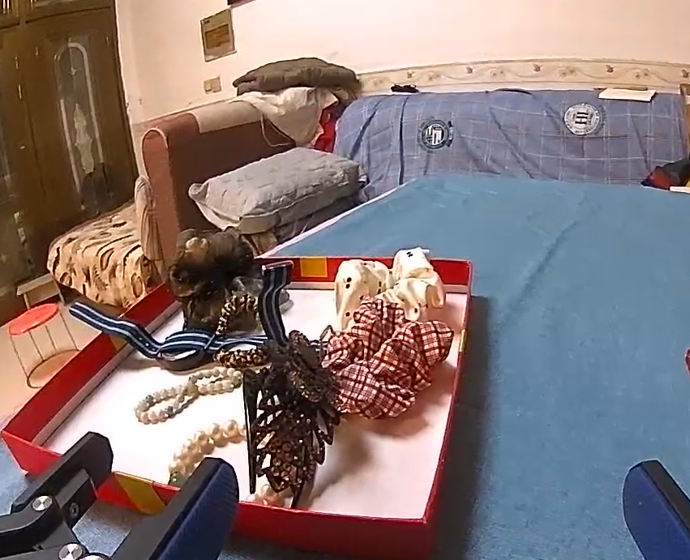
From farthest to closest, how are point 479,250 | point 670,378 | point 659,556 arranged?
point 479,250
point 670,378
point 659,556

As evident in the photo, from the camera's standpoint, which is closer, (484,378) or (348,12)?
(484,378)

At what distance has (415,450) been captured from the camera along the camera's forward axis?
23.6 centimetres

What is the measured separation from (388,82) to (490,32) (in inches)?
22.23

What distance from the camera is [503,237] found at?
19.89 inches

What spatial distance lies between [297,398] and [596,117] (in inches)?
66.57

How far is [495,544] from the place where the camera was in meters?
0.179

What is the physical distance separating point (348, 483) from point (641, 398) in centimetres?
17.0

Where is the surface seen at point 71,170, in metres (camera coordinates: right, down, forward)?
(-2.108, -0.852, 3.311)

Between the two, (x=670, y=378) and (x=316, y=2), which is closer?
(x=670, y=378)

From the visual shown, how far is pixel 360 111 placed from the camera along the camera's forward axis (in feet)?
7.080

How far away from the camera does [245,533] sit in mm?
202

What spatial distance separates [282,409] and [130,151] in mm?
4051

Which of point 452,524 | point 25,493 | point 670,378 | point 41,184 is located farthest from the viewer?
point 41,184

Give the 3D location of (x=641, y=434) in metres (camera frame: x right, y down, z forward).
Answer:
(0.151, 0.079, 0.213)

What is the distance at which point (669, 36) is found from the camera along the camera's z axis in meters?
1.418

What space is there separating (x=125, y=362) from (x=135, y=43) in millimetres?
3843

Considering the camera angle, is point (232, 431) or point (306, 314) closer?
point (232, 431)

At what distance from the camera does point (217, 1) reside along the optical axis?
2.694 metres

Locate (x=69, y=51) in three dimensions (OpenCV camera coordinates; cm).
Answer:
(-216.1, -174.2, 306.3)

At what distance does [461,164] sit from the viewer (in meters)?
1.812

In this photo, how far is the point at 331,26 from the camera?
2.318 meters

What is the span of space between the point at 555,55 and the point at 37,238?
3.457 m
